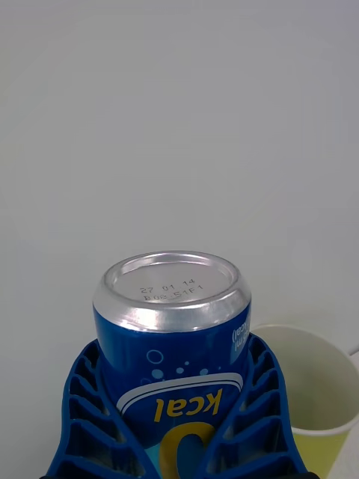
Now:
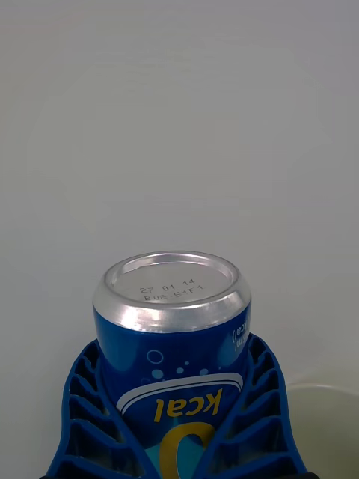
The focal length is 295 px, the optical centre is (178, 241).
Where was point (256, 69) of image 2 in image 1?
[219, 130]
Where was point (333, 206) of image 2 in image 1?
[276, 206]
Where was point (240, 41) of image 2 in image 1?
[208, 115]
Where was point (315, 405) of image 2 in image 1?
[274, 334]
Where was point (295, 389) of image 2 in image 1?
[260, 325]
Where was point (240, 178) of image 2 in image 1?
[213, 196]
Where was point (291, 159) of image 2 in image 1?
[245, 181]
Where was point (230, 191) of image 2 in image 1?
[208, 205]
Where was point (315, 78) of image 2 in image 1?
[258, 129]
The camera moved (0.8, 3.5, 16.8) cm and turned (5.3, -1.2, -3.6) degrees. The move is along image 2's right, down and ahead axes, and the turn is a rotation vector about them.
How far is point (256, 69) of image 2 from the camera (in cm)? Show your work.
In image 1: (219, 130)
Lens distortion: small
With the camera's turn undone = (219, 130) rotated by (-5.3, 1.2, 3.6) degrees = (230, 163)
Parallax in y = 163 − 69 = 94 px
Pixels from centre = 163 − 241 = -78 px
Depth = (focal length × move down − pixels from centre × move ahead) ÷ parallax = (295 × 3.5 − (-78) × 16.8) ÷ 94 = (1032.5 − (-1310.4)) ÷ 94 = 2342.9 ÷ 94 = 24.9 cm
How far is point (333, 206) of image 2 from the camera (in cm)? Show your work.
In image 1: (276, 206)
Lens distortion: small
With the camera's turn undone = (276, 206) rotated by (-5.3, 1.2, 3.6) degrees = (283, 240)
Parallax in x = 283 − 333 = -50 px
Pixels from centre = 283 − 178 = 105 px
Depth = (focal length × move right − pixels from centre × move ahead) ÷ parallax = (295 × 0.8 − 105 × 16.8) ÷ (-50) = (236 − 1764) ÷ (-50) = -1528 ÷ (-50) = 30.6 cm
